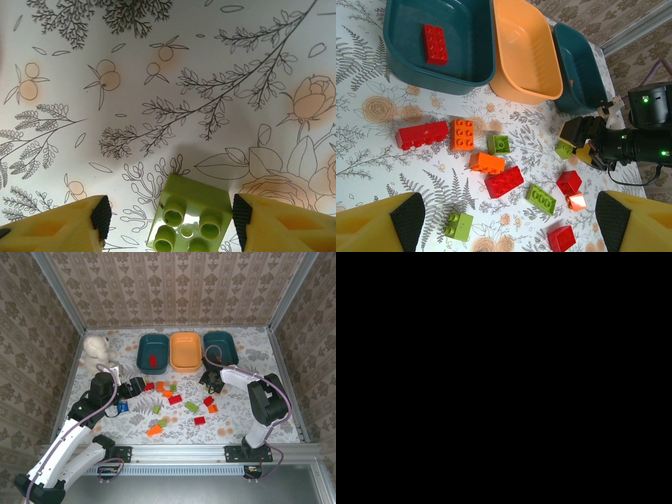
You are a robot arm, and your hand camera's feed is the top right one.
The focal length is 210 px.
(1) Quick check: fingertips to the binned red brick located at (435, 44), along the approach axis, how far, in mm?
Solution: 291 mm
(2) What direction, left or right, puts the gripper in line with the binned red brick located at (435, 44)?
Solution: left
